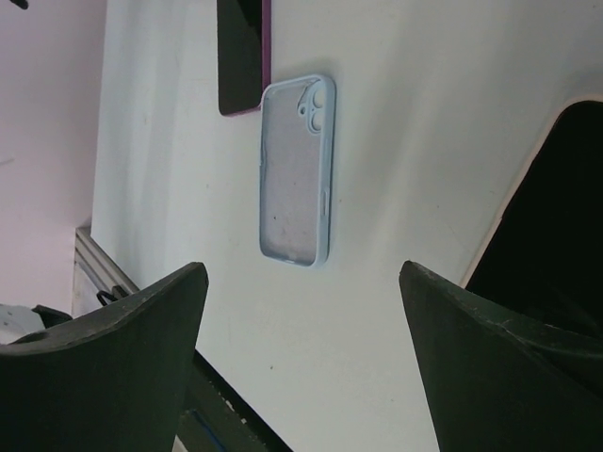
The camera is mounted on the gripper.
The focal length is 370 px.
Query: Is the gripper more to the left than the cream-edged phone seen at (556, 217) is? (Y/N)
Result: Y
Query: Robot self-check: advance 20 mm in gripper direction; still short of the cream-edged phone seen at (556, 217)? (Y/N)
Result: Y
